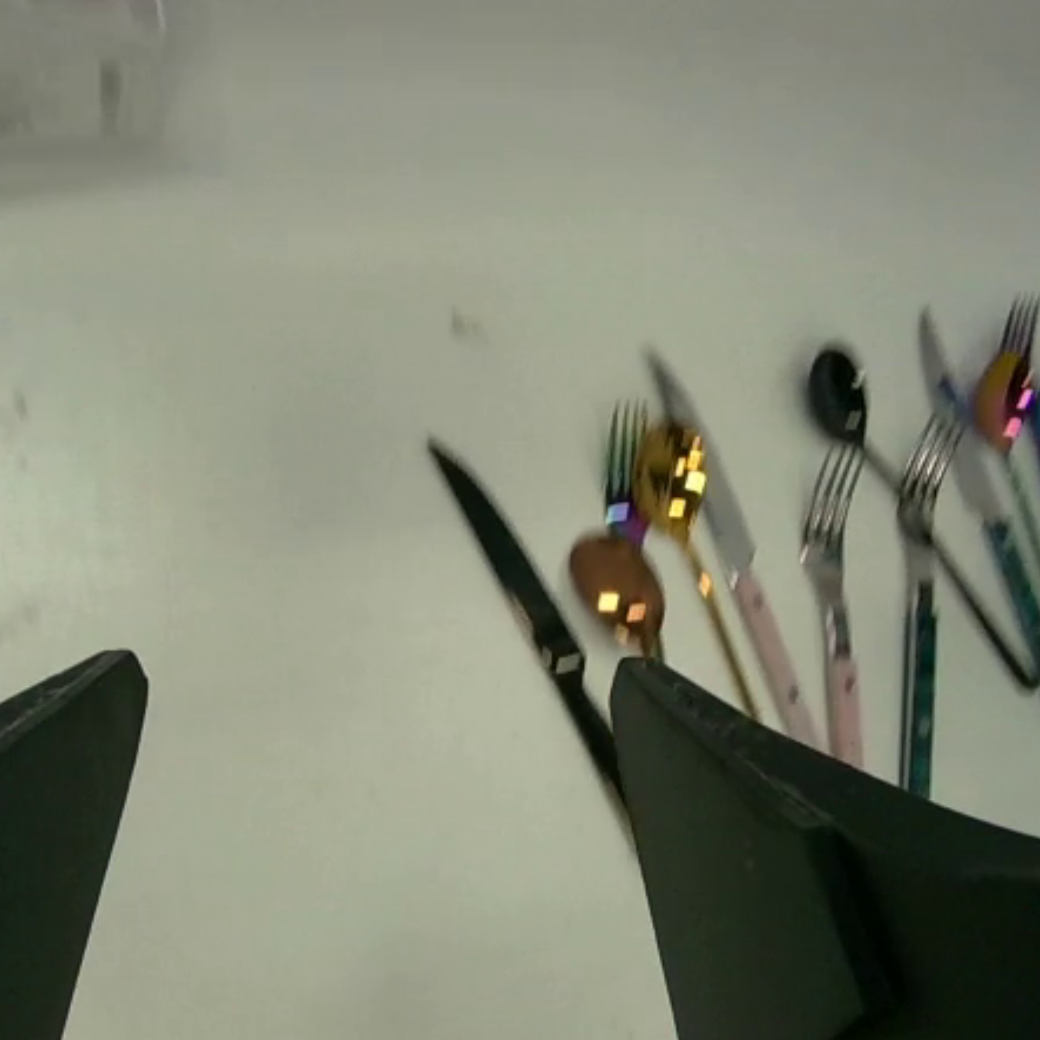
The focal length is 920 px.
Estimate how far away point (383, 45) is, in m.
0.43
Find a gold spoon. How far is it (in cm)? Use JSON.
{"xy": [616, 583], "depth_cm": 40.3}
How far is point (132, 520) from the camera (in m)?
0.36
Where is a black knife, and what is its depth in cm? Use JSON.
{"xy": [538, 613], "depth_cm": 39.9}
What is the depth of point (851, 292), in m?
0.48
